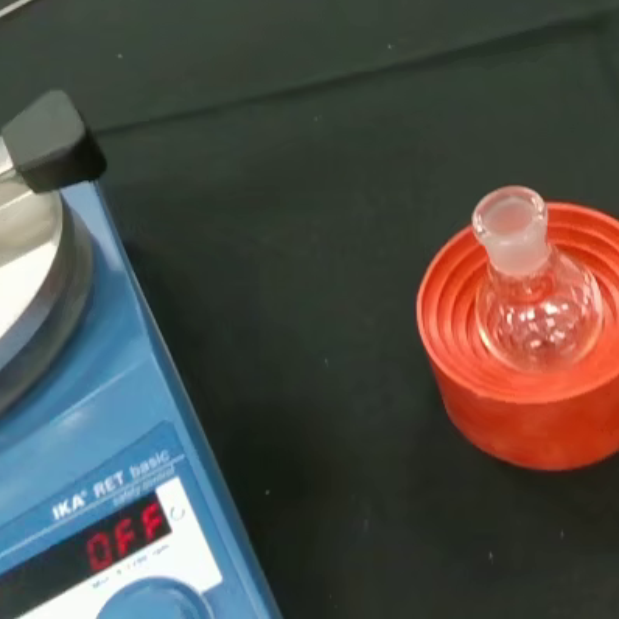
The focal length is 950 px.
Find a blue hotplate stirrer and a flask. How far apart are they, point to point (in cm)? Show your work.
Blue hotplate stirrer: pixel (61, 510), depth ≈ 33.2 cm
Flask: pixel (531, 302), depth ≈ 34.8 cm
Difference across the image ≈ 17.9 cm
Depth difference = 34.8 - 33.2 = 1.6 cm
Distance = √(difference across the image² + depth difference²) = √(17.9² + 1.6²) = 18.0 cm
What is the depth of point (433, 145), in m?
0.50
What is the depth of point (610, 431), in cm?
35.5
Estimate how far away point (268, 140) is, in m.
0.52
